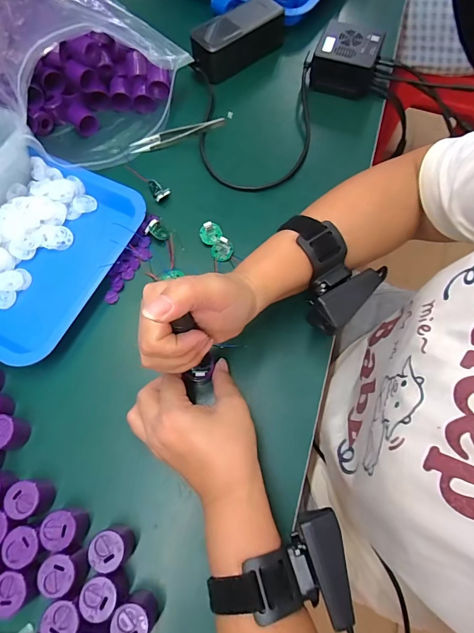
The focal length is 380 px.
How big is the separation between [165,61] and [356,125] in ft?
0.849

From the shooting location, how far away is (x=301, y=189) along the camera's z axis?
0.454 metres

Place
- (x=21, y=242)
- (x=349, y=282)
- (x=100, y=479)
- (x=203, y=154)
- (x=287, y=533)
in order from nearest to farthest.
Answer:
1. (x=287, y=533)
2. (x=349, y=282)
3. (x=100, y=479)
4. (x=21, y=242)
5. (x=203, y=154)

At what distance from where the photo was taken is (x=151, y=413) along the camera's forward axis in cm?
31.7

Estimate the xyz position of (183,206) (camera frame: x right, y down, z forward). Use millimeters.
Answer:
(-64, -132, 446)

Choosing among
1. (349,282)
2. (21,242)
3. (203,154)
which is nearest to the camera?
(349,282)

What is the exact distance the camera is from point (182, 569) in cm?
32.8

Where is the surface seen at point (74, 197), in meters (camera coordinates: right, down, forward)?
(-0.193, -0.142, 0.439)

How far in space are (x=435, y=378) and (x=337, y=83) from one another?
0.418 m

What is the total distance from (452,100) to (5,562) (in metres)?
1.196

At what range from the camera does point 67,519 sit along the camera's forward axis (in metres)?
0.309

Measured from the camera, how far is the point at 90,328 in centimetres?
40.7

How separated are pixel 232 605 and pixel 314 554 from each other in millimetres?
67

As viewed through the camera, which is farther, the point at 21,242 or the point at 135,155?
the point at 135,155

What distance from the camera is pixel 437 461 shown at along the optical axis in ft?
0.795

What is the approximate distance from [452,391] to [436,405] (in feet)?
0.044

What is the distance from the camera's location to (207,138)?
0.480 meters

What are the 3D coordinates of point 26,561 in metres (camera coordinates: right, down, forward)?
(-0.165, 0.190, 0.301)

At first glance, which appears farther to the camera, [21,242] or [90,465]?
[21,242]

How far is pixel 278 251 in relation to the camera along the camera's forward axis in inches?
12.05

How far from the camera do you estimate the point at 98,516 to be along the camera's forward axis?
34.6 cm

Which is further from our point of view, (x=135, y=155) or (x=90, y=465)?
(x=135, y=155)

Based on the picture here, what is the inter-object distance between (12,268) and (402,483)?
0.426m
